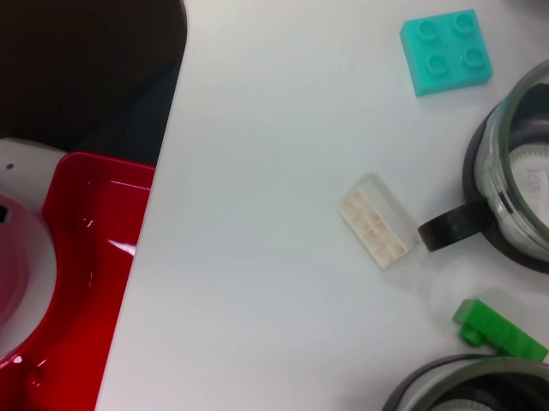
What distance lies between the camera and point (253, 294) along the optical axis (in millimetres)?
209

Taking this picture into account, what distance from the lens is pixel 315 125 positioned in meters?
0.225

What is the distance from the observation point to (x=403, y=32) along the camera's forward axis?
22.7cm

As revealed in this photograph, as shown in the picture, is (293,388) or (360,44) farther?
(360,44)

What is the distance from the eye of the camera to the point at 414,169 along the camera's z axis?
8.67 inches

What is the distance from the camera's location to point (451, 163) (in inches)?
8.70

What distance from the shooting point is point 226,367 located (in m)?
0.203

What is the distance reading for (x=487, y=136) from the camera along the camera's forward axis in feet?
0.590

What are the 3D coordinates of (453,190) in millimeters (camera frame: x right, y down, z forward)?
(72, -7, 218)

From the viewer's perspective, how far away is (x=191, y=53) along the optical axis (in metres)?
0.234

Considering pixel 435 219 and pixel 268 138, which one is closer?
pixel 435 219

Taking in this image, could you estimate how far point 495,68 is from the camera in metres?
0.231

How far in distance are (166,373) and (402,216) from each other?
4.47 inches

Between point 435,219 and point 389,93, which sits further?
point 389,93

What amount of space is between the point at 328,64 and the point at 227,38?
0.047 meters

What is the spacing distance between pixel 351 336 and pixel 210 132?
104 millimetres

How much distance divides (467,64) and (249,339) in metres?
0.144

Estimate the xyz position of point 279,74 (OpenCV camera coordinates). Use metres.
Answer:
(0.000, -0.060, 0.231)

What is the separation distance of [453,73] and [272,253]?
0.108m

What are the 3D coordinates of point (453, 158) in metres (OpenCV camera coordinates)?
(0.074, -0.021, 0.221)

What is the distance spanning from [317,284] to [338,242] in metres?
0.019
